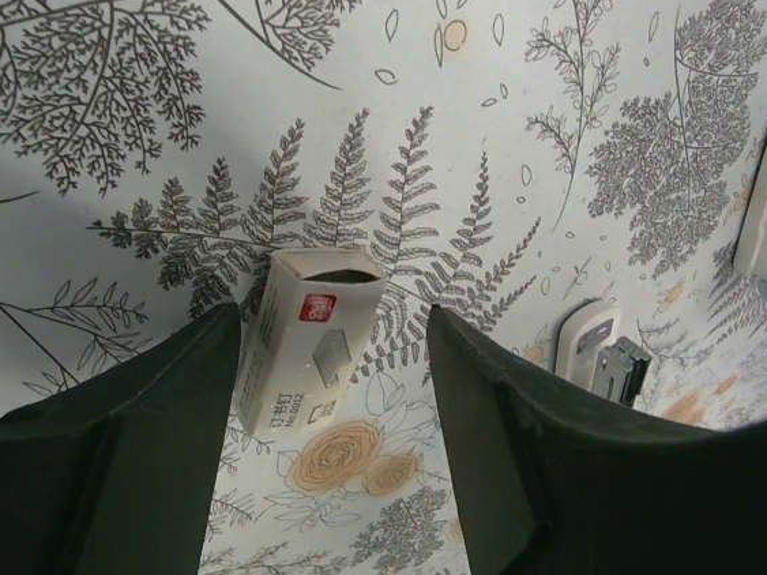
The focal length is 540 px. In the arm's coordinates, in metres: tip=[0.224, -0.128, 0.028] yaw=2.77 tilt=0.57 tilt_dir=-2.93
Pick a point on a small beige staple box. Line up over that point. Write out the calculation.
Small beige staple box: at (309, 330)
Where the gripper would land: (331, 317)
Offset right in the picture ≈ -0.008 m
Offset up in the picture ≈ 0.002 m
Picture right, in the arm's axes = (cos(yaw), sin(yaw)) = (cos(2.77), sin(2.77)) = (-0.932, 0.363)
Picture up, in the arm's axes = (-sin(yaw), cos(yaw)) = (-0.363, -0.932)
Move = offset right × picture right + offset up × picture up = -0.008 × (-0.932, 0.363) + 0.002 × (-0.363, -0.932) = (0.007, -0.005) m
Target = tip + move = (0.224, -0.128) + (0.007, -0.005) = (0.231, -0.133) m
Length of the move = √(0.007² + (-0.005)²) = 0.009 m
Lined up to begin with (within 0.02 m)? 0.009 < 0.02, so yes
